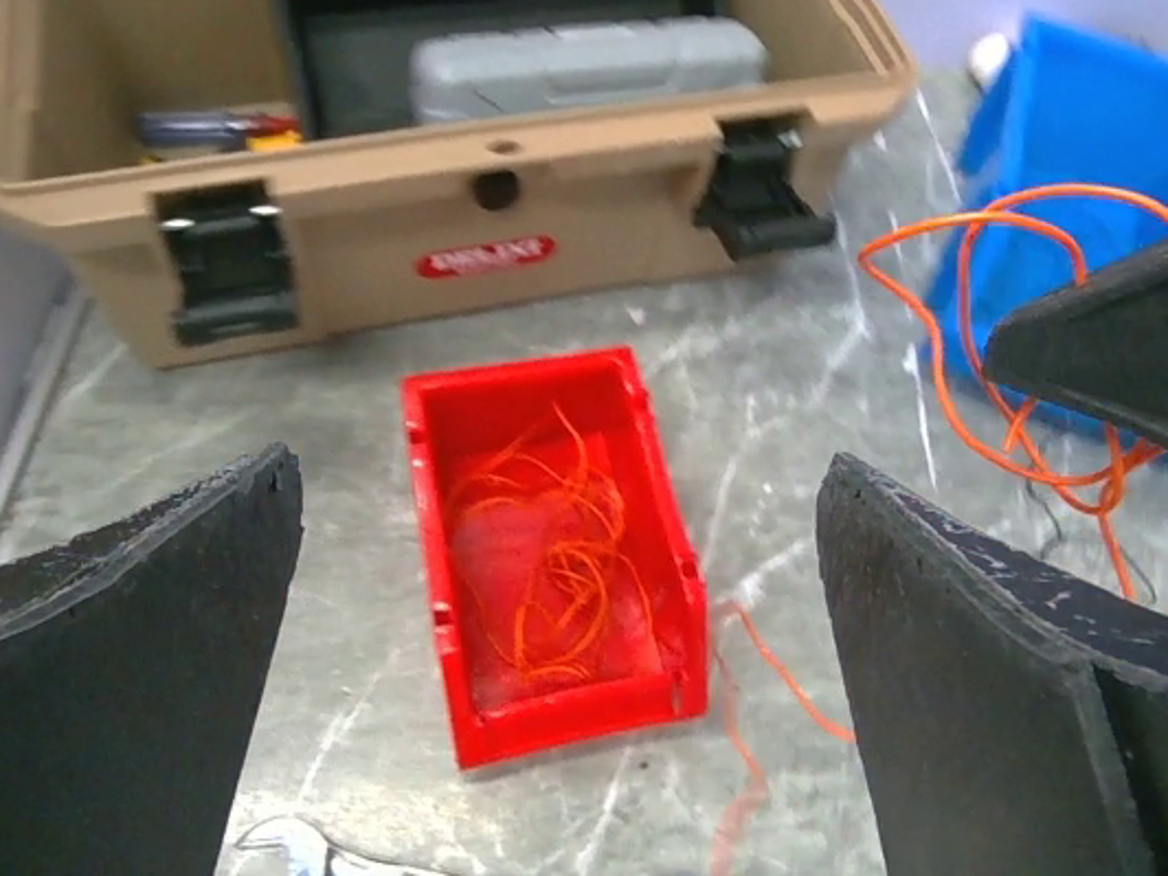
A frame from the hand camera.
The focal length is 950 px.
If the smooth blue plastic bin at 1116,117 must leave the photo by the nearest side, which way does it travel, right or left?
right
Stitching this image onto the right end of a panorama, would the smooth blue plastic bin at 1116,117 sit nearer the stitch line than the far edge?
no
